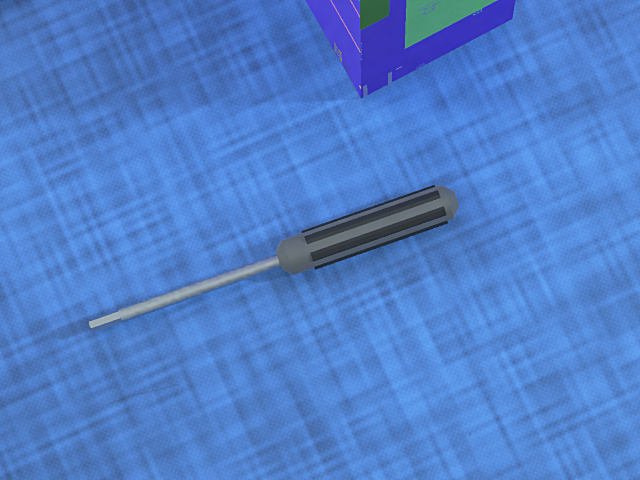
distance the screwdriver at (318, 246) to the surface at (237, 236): 29 mm
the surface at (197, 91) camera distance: 928 mm
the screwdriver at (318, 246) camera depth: 904 mm
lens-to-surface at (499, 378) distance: 905 mm
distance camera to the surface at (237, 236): 917 mm
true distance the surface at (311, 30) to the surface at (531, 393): 138 mm
